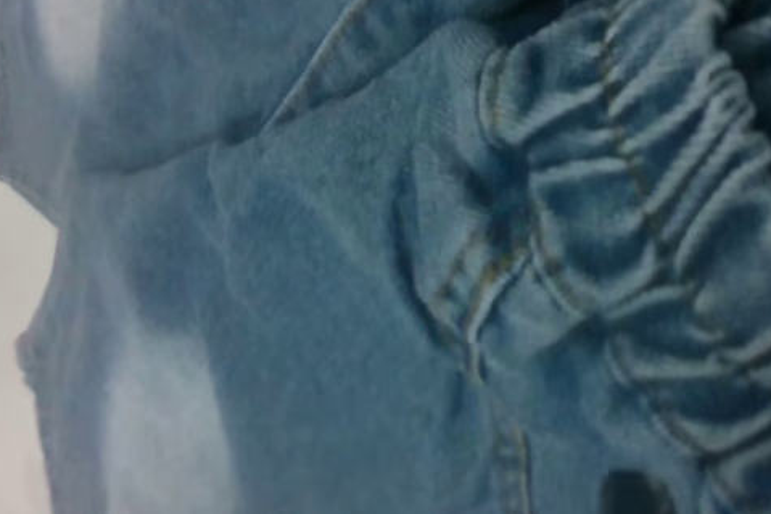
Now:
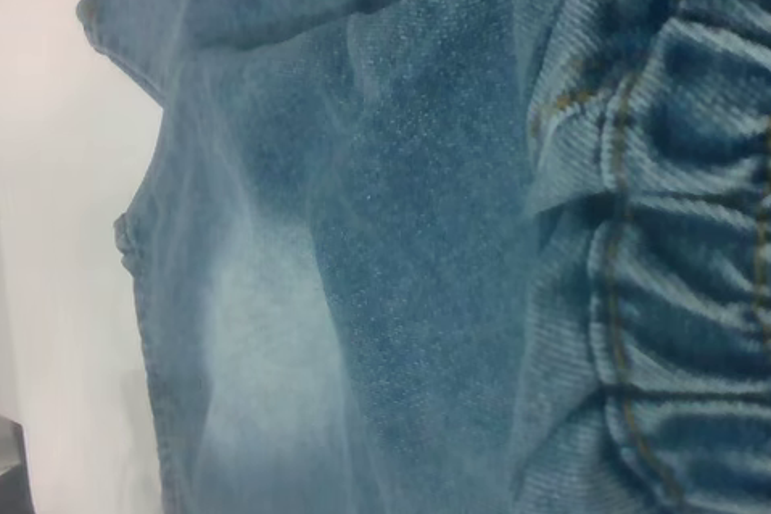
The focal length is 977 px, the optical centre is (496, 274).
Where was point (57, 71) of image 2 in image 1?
out of view
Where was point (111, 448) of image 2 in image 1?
out of view
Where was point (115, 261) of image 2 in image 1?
[15, 381]
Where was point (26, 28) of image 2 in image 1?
out of view
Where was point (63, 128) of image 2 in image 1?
out of view
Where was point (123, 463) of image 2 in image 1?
out of view
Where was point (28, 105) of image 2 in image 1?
out of view
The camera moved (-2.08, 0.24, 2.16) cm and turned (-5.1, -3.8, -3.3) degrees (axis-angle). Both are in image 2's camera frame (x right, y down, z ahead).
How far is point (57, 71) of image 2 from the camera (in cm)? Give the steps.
Match in image 1: out of view, so can't triangulate
Estimated depth ≈ 65.1 cm
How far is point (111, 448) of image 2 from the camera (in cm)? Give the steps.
Match in image 1: out of view, so can't triangulate
Estimated depth ≈ 67.9 cm
